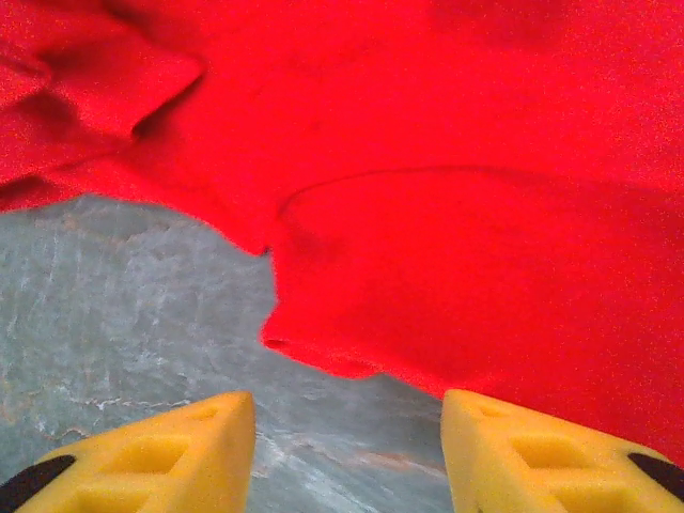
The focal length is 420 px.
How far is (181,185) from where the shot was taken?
180mm

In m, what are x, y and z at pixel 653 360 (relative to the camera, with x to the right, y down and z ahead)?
(0.083, 0.029, 0.111)

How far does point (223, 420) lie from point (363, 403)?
7.9cm

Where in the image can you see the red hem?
(428, 246)

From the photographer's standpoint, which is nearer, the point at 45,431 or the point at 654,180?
the point at 654,180

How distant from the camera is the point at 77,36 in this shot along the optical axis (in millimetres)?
180

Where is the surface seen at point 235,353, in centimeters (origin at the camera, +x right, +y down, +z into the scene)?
(-4.5, 4.0, 16.8)

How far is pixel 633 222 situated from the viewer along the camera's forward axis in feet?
0.394

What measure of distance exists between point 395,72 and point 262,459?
15.1 cm

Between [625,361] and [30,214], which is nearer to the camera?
[625,361]

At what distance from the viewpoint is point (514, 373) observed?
4.64 inches

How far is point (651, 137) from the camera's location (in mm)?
121

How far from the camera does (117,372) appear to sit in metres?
0.189

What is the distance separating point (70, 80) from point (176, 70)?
0.153 feet

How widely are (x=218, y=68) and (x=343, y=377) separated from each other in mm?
141

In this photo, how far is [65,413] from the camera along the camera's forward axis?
19.6 cm

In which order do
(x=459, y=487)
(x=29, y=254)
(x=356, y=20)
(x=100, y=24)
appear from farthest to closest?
(x=29, y=254)
(x=100, y=24)
(x=356, y=20)
(x=459, y=487)

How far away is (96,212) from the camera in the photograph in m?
0.213
